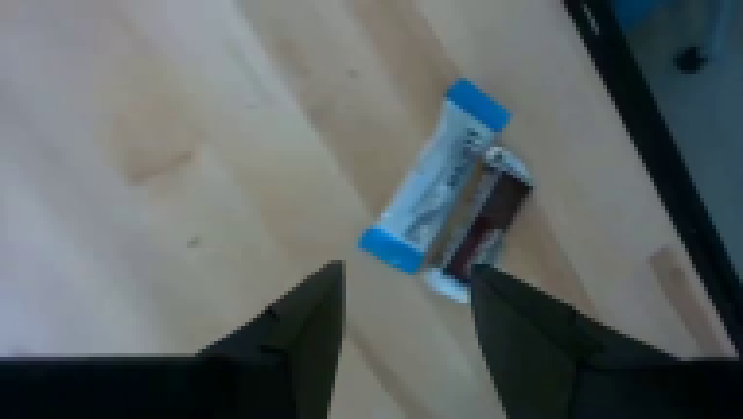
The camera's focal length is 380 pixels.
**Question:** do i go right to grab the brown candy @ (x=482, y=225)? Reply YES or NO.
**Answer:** YES

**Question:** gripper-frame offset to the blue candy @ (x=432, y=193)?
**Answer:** 1.8 centimetres right / 0.1 centimetres up / 8.1 centimetres forward

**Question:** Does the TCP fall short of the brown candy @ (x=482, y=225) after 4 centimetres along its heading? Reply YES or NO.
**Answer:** YES

